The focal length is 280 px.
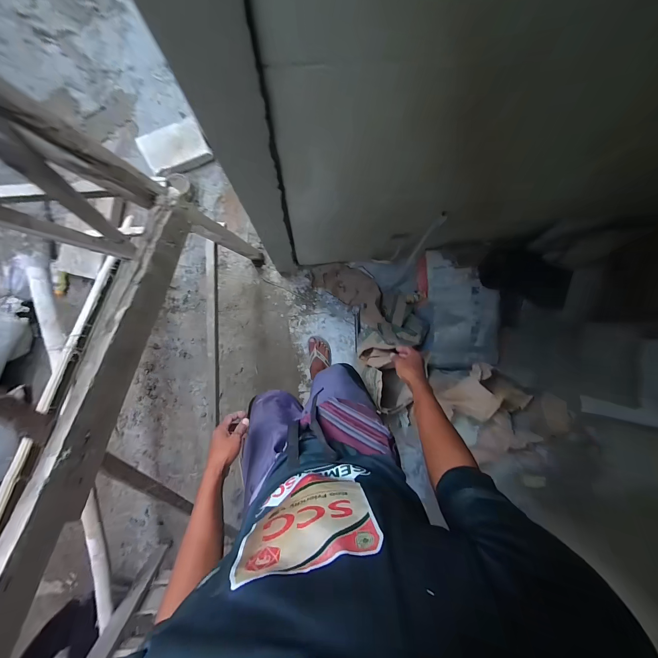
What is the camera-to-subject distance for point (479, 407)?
3.332ft

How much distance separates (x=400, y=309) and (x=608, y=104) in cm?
110.4

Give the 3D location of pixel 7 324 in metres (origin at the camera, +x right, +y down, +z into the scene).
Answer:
(-1.475, -0.019, 1.280)

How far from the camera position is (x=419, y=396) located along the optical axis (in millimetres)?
597

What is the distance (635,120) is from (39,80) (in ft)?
8.503

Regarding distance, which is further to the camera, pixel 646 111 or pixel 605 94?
pixel 605 94

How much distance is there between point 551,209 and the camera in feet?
4.209

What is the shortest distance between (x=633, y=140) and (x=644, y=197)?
22.5 cm

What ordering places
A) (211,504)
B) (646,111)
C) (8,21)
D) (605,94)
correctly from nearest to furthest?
(211,504), (646,111), (605,94), (8,21)

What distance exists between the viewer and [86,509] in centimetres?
102.3

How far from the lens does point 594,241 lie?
115.6cm

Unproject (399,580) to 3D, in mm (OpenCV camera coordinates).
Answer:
(51, 184, 204)

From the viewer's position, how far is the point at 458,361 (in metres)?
1.358

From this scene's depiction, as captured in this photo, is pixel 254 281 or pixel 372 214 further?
pixel 254 281

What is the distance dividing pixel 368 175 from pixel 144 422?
64.56 inches

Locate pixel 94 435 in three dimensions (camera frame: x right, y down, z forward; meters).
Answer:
(-0.372, 0.169, 0.442)

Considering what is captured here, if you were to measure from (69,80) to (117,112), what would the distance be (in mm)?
248

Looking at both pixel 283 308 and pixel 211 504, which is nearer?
pixel 211 504

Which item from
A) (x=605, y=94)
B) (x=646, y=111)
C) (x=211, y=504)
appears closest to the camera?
(x=211, y=504)

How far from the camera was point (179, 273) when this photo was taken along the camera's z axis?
57.70 inches

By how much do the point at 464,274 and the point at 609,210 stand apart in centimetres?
54.3

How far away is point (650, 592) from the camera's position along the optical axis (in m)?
0.792

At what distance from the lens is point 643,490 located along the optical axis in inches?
29.11
